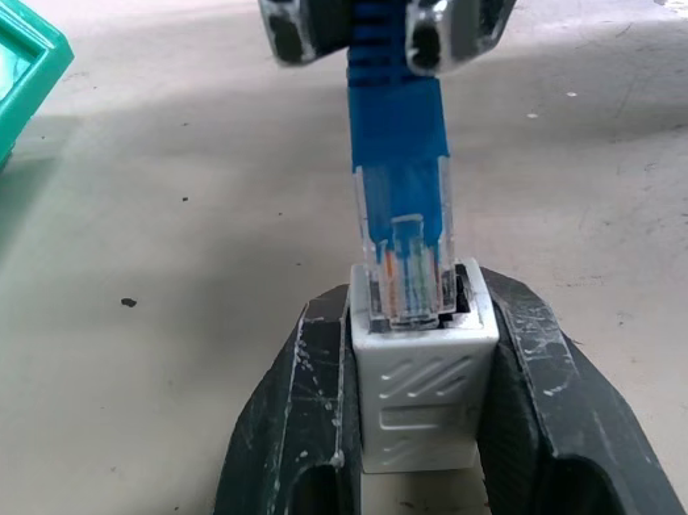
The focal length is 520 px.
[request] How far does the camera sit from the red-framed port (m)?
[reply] Not in the image
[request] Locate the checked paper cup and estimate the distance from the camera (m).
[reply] Not visible
